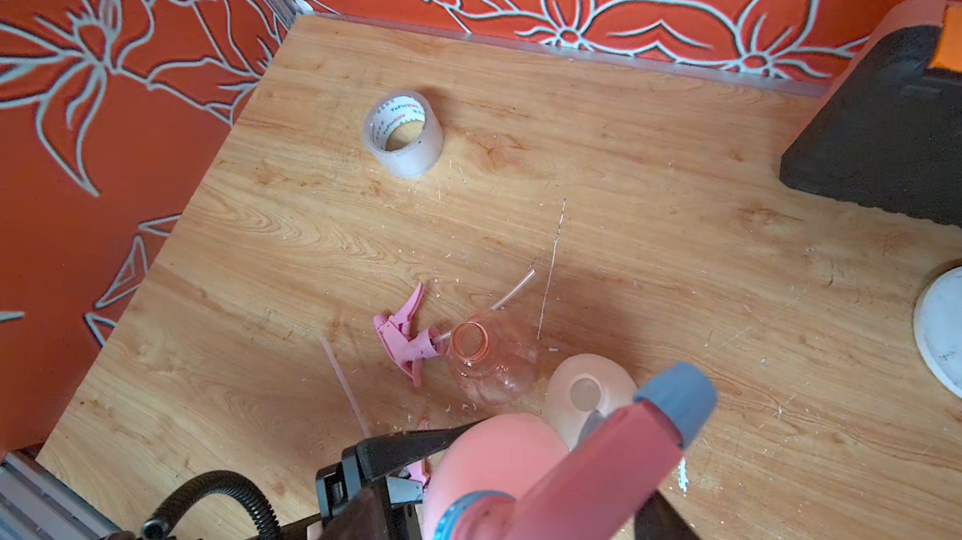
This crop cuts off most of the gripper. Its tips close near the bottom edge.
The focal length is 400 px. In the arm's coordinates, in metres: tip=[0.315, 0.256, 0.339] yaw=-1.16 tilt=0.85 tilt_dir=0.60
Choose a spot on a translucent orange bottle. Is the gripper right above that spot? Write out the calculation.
Translucent orange bottle: at (490, 356)
Spot straight below the gripper: (510, 509)
Offset right in the picture ~ -0.059 m
Offset up in the picture ~ 0.076 m
Picture right, in the arm's axes = (cos(yaw), sin(yaw)) = (cos(-1.16), sin(-1.16)) = (0.399, -0.917)
Picture up, in the arm's axes = (-sin(yaw), cos(yaw)) = (0.917, 0.399)
Move = offset right * picture right + offset up * picture up = -0.059 * (0.399, -0.917) + 0.076 * (0.917, 0.399) = (0.046, 0.084) m
Goal = tip + move = (0.315, 0.256) + (0.046, 0.084) = (0.361, 0.340) m
Length of the move = sqrt(0.046**2 + 0.084**2) = 0.096 m
Lined up (within 0.02 m)? 0.096 >= 0.02, so no
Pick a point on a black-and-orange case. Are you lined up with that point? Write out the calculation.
Black-and-orange case: at (947, 132)
Spot straight below the gripper: (510, 509)
Offset right in the picture ~ 0.273 m
Offset up in the picture ~ 0.207 m
Picture right, in the arm's axes = (cos(yaw), sin(yaw)) = (cos(-1.16), sin(-1.16)) = (0.399, -0.917)
Picture up, in the arm's axes = (-sin(yaw), cos(yaw)) = (0.917, 0.399)
Move = offset right * picture right + offset up * picture up = 0.273 * (0.399, -0.917) + 0.207 * (0.917, 0.399) = (0.299, -0.168) m
Goal = tip + move = (0.315, 0.256) + (0.299, -0.168) = (0.614, 0.088) m
Length of the move = sqrt(0.299**2 + (-0.168)**2) = 0.343 m
Lined up (within 0.02 m)? 0.343 >= 0.02, so no
